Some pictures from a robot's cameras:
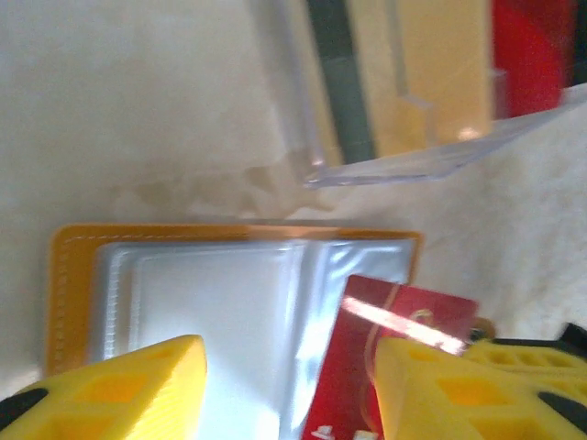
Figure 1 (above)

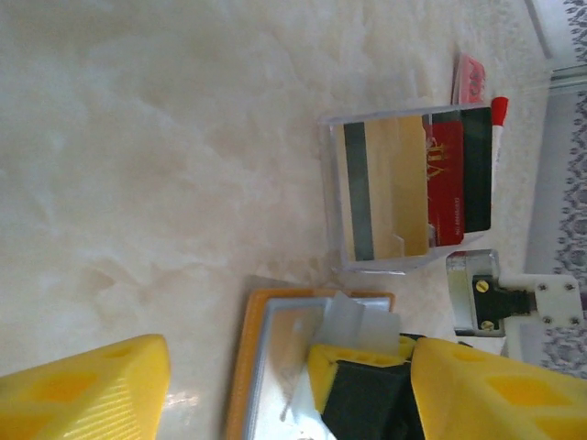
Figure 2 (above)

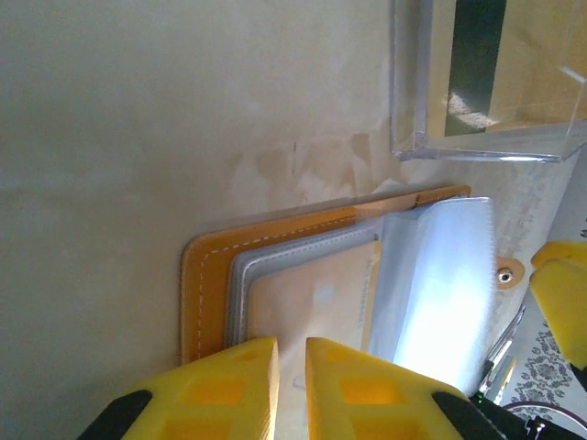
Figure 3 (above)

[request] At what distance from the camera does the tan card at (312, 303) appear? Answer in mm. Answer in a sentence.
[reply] From the look of it, the tan card at (312, 303) is 101 millimeters from the camera.
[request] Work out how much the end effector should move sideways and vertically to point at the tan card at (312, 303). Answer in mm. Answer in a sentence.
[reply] To point right at the tan card at (312, 303), I need to shift 6 millimeters to the right and 7 millimeters up.
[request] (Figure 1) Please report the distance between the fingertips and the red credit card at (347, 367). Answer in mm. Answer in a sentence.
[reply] The red credit card at (347, 367) is located 63 millimeters from the end effector's fingertips.
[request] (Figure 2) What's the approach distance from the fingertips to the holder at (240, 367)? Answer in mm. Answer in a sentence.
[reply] The forward offset of the holder at (240, 367) from the gripper's fingertips along the gripper's pointing direction is 74 millimeters.
